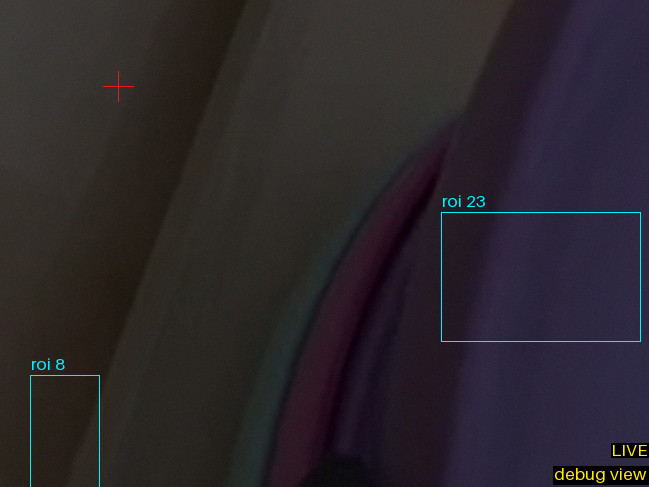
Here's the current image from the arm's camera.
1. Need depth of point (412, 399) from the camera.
3.6 inches
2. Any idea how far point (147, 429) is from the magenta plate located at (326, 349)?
1.7 inches
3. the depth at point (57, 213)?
8.4 inches
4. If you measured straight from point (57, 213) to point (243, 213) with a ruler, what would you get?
1.8 inches
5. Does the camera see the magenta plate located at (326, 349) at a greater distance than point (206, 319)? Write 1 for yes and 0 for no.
0
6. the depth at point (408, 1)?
8.8 inches
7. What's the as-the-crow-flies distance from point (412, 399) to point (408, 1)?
5.7 inches
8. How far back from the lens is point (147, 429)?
6.6 inches
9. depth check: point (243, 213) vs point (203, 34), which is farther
Point (203, 34)
